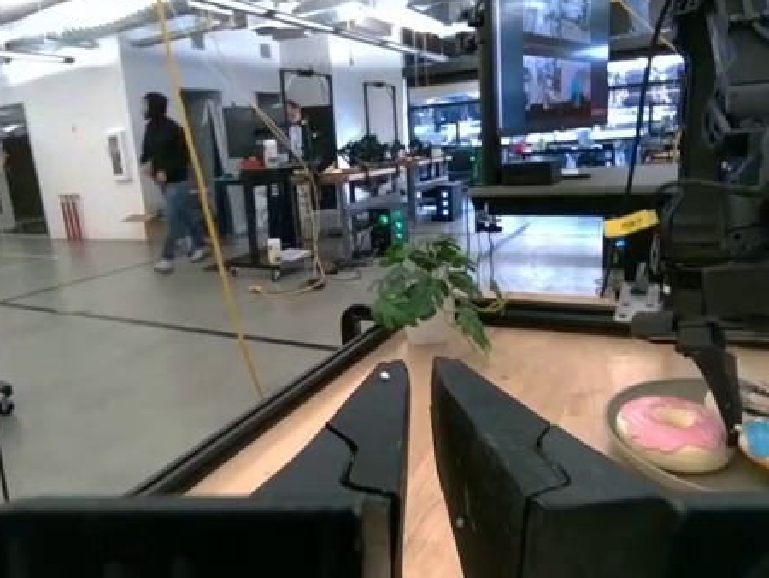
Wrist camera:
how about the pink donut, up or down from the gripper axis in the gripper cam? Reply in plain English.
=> Down from the camera's view.
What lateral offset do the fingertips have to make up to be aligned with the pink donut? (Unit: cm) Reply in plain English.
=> Should be 22.2cm right.
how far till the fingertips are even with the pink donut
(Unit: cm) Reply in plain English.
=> About 25.3cm, forward only.
